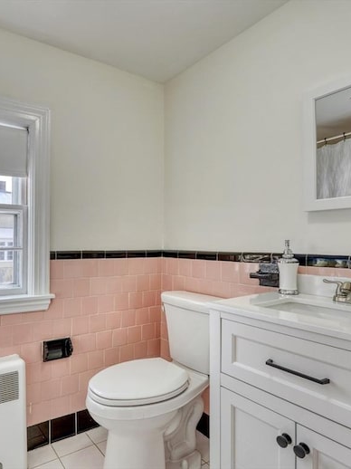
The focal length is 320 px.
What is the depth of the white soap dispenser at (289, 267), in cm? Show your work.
Edge pixels: (288, 239), (288, 295)
Actual span ~ 24.9 cm
Span in the image = 295 - 239 = 56 px
Distance = focal length * actual span / span in the image = 320 * 24.9 / 56 = 142.3 cm
